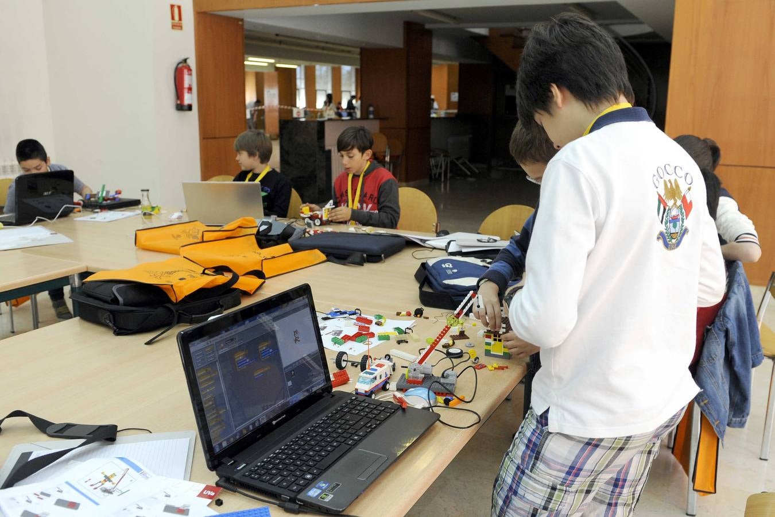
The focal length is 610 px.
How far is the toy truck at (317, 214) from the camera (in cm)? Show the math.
Edge pixels: (299, 211), (334, 206)
Actual span ≈ 21.1 cm
Span in pixels = √((334 − 299)² + (211 − 206)²) = 35 px
Distance from the camera = focal length × actual span / span in pixels = 610 × 21.1 / 35 = 367.7 cm
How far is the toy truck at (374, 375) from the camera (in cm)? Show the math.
Edge pixels: (355, 393), (393, 363)
Actual span ≈ 12.2 cm
Span in pixels = √((393 − 355)² + (393 − 363)²) = 48 px
Distance from the camera = focal length × actual span / span in pixels = 610 × 12.2 / 48 = 155.0 cm
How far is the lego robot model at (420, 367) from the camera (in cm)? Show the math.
Edge pixels: (476, 293), (397, 390)
Actual span ≈ 31.6 cm
Span in pixels = √((476 − 397)² + (390 − 293)²) = 125 px
Distance from the camera = focal length × actual span / span in pixels = 610 × 31.6 / 125 = 154.2 cm
